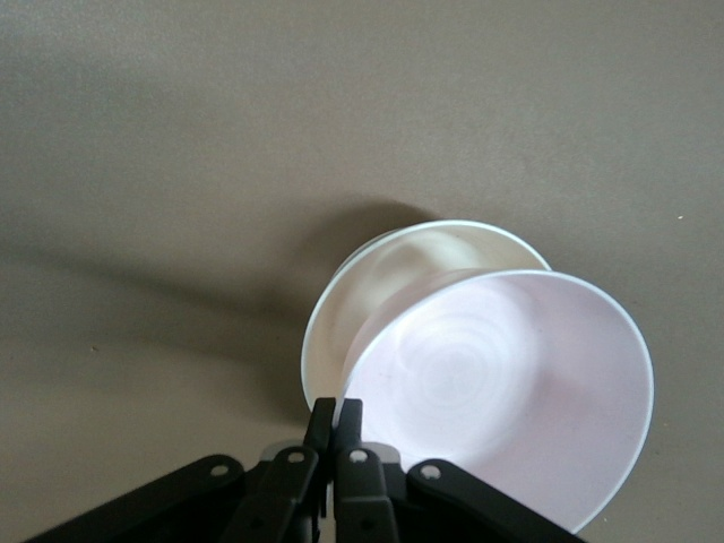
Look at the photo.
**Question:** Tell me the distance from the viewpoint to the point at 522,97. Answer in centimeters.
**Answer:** 19.7

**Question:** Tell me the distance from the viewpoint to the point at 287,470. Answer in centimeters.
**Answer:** 11.4

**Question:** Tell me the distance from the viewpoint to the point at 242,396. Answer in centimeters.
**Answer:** 21.4

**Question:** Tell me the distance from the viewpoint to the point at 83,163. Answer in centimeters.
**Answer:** 17.5

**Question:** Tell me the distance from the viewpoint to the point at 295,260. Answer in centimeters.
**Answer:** 20.1

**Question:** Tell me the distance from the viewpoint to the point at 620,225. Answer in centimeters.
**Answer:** 22.4

